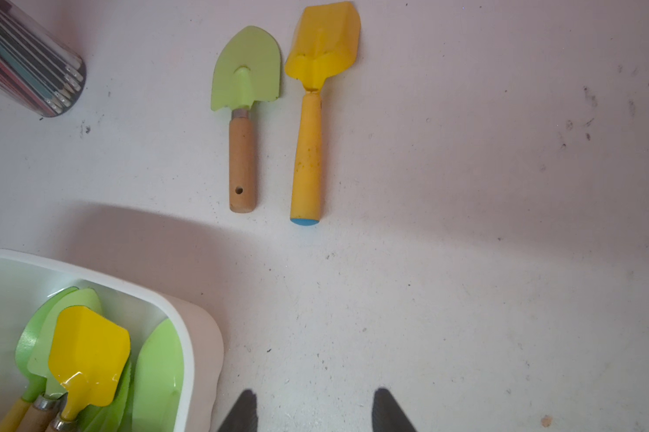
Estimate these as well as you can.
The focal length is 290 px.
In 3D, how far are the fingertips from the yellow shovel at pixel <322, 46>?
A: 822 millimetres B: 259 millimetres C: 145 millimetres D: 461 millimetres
B
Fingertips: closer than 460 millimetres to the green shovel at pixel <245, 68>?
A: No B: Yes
B
